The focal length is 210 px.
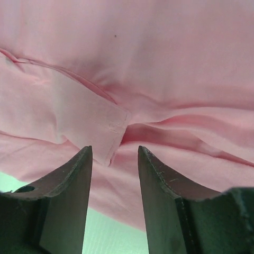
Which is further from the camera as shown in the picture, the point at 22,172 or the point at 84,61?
the point at 22,172

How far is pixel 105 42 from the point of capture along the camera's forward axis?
207 mm

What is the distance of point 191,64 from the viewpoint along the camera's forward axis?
0.19 meters

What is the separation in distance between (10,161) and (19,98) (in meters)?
0.08

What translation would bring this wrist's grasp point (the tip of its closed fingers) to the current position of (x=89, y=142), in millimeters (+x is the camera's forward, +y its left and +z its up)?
(68, 29, 2)

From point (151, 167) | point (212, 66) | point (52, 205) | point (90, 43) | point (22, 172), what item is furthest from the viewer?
point (22, 172)

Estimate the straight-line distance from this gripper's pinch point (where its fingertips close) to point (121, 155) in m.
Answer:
0.07

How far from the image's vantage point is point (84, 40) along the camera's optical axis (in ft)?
0.70

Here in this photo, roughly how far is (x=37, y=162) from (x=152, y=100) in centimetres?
15.7

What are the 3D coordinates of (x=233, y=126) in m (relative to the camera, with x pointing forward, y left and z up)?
(0.184, -0.090, 0.000)

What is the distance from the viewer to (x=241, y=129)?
18.2 centimetres

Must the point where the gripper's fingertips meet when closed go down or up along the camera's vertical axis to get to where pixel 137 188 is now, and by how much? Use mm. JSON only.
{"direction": "down", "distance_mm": 44}

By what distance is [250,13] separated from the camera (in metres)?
0.18

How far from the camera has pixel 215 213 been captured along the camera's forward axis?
43 millimetres

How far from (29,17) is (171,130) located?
0.664 ft

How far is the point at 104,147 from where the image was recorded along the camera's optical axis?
8.47 inches

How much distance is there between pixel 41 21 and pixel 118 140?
0.519 feet

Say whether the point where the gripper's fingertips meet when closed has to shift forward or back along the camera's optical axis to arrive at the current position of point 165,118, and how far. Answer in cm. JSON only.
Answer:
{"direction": "forward", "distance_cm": 4.6}

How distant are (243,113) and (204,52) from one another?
0.200 ft

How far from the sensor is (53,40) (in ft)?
0.73

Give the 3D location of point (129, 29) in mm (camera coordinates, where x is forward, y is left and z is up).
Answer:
(200, -2, 91)

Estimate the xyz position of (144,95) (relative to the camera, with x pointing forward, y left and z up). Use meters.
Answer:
(0.201, -0.016, 0.029)

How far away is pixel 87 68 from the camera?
215mm

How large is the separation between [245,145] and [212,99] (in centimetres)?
4.7

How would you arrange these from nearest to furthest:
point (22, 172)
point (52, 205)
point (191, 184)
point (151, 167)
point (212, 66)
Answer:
point (52, 205) < point (191, 184) < point (151, 167) < point (212, 66) < point (22, 172)

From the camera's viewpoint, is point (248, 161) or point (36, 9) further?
point (36, 9)
